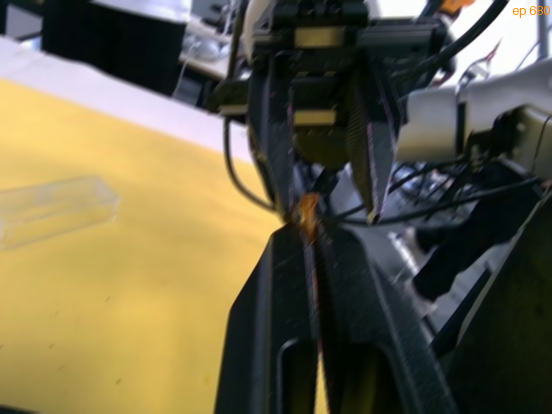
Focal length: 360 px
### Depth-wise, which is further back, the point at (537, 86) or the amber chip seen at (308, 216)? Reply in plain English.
the point at (537, 86)

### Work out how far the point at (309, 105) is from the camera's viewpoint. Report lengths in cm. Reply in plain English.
Roughly 16.1 cm from the viewpoint.

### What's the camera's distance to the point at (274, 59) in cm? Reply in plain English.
It's about 14.0 cm away.

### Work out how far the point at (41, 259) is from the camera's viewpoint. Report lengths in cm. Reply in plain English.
24.5 cm or so.

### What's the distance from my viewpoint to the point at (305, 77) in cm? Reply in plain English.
Estimated at 15.5 cm.

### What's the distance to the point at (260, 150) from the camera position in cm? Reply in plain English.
11.9 cm.

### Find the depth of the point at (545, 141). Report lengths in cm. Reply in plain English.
Somewhere near 24.0 cm.

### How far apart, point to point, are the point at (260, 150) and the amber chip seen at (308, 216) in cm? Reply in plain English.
roughly 3.5 cm

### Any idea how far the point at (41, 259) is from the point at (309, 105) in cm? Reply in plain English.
Looks like 21.6 cm.

